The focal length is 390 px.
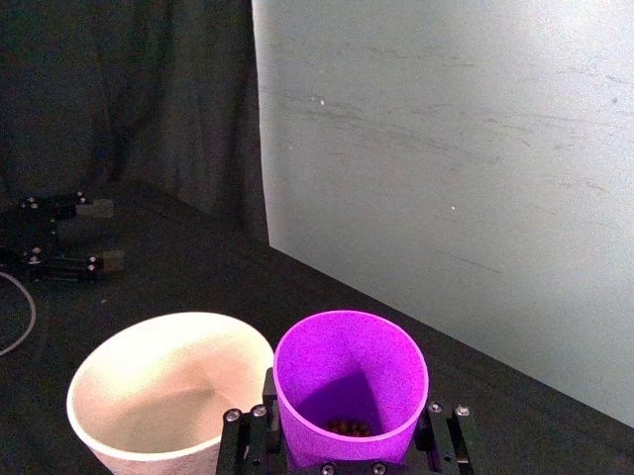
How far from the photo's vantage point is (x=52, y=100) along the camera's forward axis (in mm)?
722

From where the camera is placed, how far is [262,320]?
45.0 centimetres

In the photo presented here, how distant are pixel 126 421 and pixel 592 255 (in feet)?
2.10

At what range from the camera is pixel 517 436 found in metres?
0.33

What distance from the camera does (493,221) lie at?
0.66 meters

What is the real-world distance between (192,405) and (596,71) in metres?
0.63

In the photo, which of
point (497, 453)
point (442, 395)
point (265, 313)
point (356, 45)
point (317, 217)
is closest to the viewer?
point (497, 453)

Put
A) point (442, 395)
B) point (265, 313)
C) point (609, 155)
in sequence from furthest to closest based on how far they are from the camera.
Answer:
point (609, 155) → point (265, 313) → point (442, 395)

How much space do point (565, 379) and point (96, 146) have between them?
38.94 inches

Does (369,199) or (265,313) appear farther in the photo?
(369,199)

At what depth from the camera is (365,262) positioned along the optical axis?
0.88m

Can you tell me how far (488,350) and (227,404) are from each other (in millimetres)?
587

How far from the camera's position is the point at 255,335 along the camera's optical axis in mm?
309

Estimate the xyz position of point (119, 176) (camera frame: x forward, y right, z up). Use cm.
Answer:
(84.6, -42.9, 13.4)

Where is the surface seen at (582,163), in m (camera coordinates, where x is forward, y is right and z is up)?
(0.555, 0.383, 0.107)

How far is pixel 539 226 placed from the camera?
2.026 feet

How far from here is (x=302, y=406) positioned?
164mm

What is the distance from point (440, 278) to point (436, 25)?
0.45 m

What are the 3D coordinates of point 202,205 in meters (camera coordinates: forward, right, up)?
(0.940, -0.274, 0.079)

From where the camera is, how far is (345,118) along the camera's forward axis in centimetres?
79.6

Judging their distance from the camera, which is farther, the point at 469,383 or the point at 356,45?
the point at 356,45

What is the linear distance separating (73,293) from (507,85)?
2.195 feet

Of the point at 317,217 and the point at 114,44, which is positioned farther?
the point at 317,217
